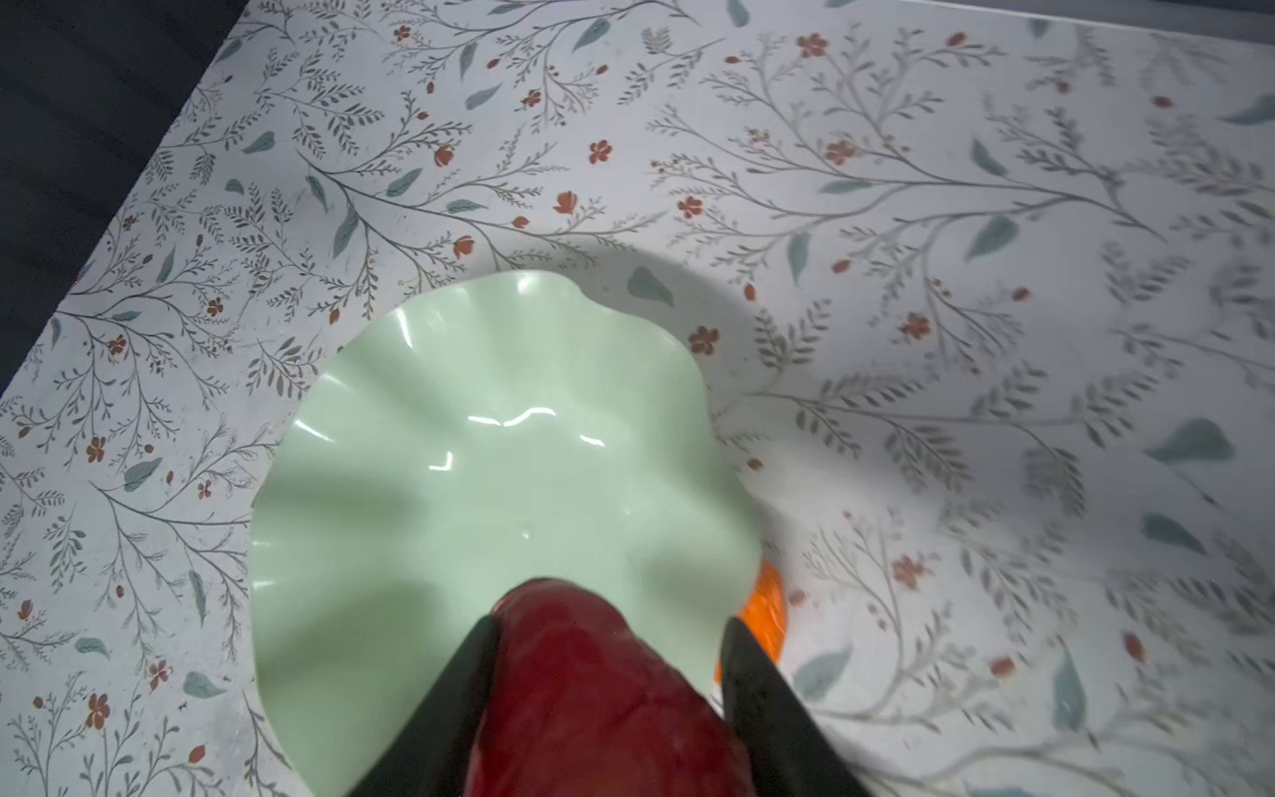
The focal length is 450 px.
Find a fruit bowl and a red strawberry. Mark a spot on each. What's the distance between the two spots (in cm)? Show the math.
Fruit bowl: at (498, 449), depth ≈ 25.6 cm
Red strawberry: at (595, 723), depth ≈ 7.0 cm
Difference in the image plane ≈ 6.6 cm
Depth difference = 25.6 − 7.0 = 18.6 cm
Total distance = √(difference in the image plane² + depth difference²) = √(6.6² + 18.6²) = 19.7 cm
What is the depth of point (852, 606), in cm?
20.8
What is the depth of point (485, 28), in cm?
34.2
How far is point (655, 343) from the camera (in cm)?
19.4
